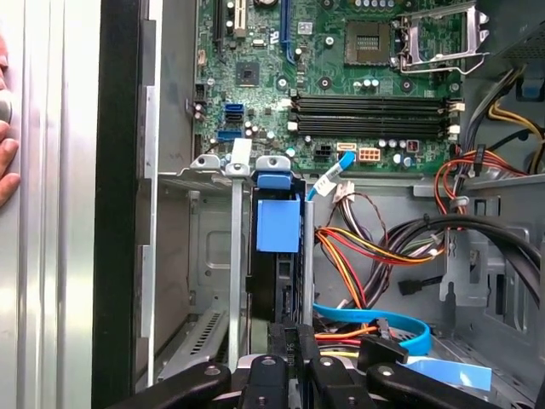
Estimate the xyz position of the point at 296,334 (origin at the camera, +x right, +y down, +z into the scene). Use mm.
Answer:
(11, 55, 146)

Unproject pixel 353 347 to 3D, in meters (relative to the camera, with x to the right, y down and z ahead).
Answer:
(0.040, 0.069, 0.167)

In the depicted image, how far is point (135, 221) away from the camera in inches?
6.26

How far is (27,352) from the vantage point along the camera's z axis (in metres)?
0.333

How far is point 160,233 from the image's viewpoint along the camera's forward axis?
23.5cm

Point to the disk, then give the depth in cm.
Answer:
[276,255], 17.4 cm

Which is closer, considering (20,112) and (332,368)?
(332,368)

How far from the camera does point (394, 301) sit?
1.057 feet

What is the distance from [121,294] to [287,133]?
206 millimetres

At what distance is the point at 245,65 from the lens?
30.9 cm

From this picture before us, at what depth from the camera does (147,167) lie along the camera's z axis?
16.1 cm

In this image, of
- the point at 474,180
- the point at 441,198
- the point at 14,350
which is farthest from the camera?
the point at 14,350

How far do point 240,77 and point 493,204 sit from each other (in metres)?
0.239

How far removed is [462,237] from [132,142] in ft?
0.812

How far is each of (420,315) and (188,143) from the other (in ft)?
0.892

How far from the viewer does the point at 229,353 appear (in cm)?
17.3

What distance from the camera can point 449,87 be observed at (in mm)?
306

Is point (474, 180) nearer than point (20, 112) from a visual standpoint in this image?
Yes
